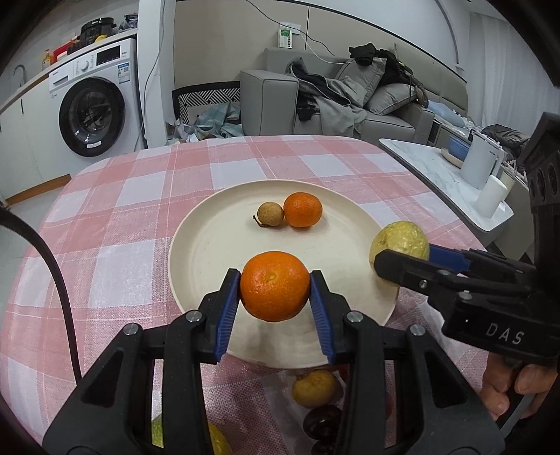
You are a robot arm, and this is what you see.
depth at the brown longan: 8.2 inches
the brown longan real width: 1.0 inches
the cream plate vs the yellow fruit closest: the yellow fruit
